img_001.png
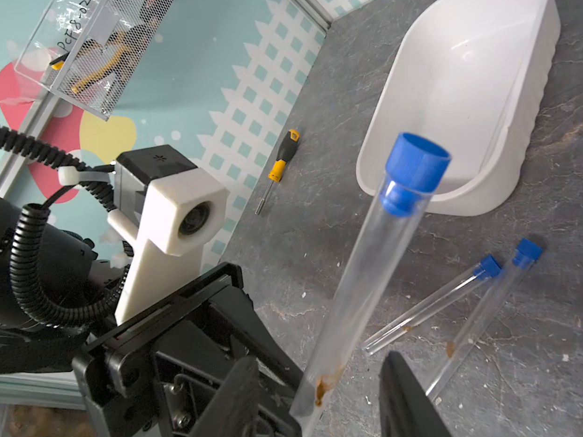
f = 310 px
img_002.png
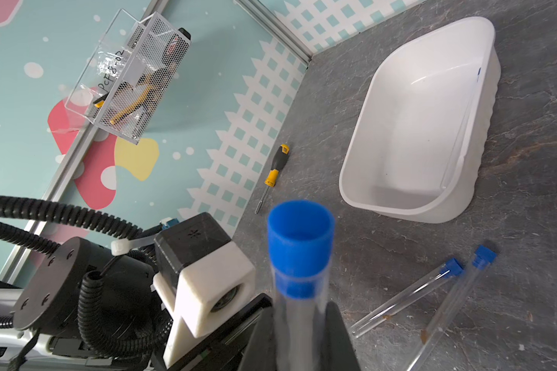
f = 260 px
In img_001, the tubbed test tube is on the right.
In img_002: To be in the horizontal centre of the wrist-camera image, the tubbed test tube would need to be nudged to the left.
